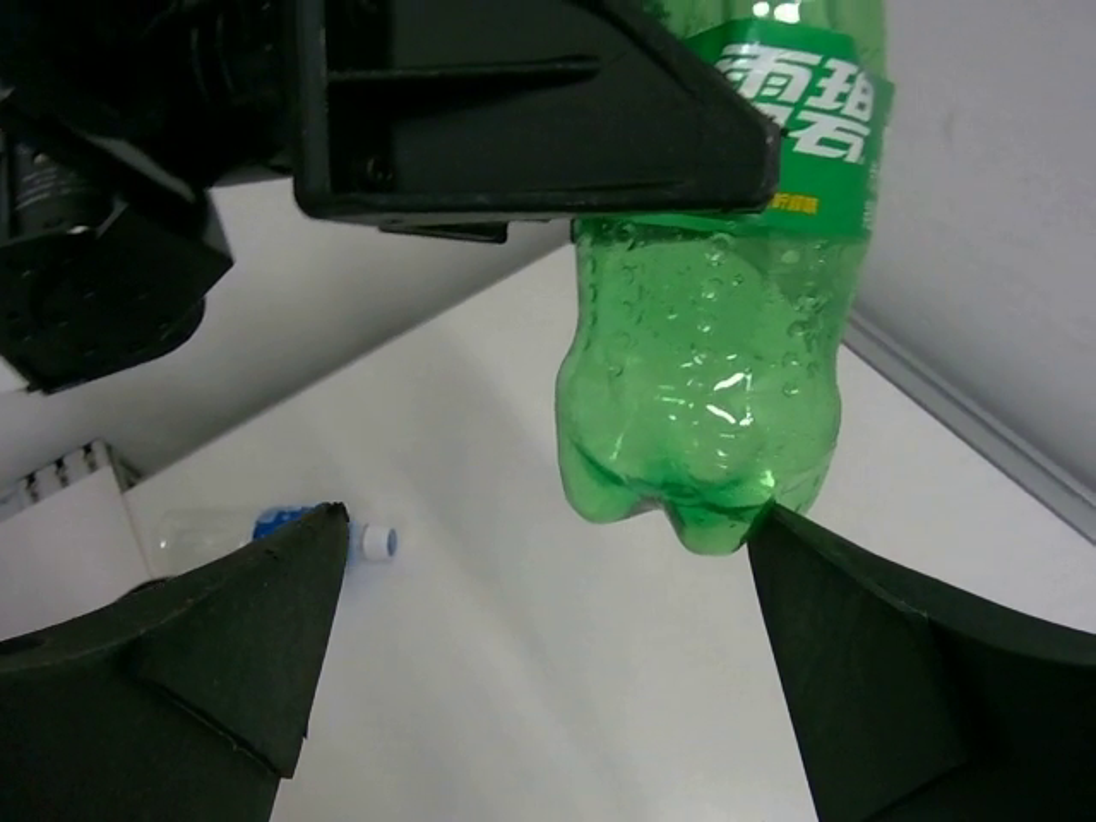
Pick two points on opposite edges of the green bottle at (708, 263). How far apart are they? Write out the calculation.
Actual size ≈ 5.7 cm
Endpoints: (576, 242), (855, 287)
Apparent size = √((855 − 576)² + (287 − 242)²) = 283 px
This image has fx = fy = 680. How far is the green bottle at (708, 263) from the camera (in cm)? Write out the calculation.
Depth = focal length × actual size ÷ apparent size = 680 × 5.7 ÷ 283 = 13.7 cm
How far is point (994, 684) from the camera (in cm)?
6.8
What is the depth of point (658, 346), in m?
0.132
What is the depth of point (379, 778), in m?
0.519
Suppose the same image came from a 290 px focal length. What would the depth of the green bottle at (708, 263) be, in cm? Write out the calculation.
Depth = focal length × actual size ÷ apparent size = 290 × 5.7 ÷ 283 = 5.8 cm
